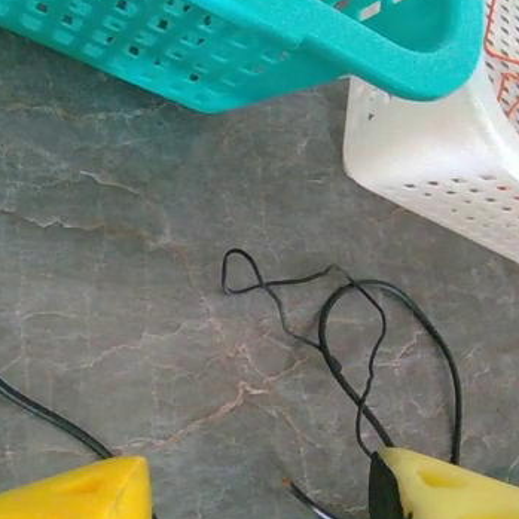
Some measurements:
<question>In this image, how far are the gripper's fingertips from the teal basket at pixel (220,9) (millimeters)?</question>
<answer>Close to 97 mm.</answer>
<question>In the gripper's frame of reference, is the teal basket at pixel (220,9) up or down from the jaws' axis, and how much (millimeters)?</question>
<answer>It's 67 mm up in the gripper's frame.</answer>
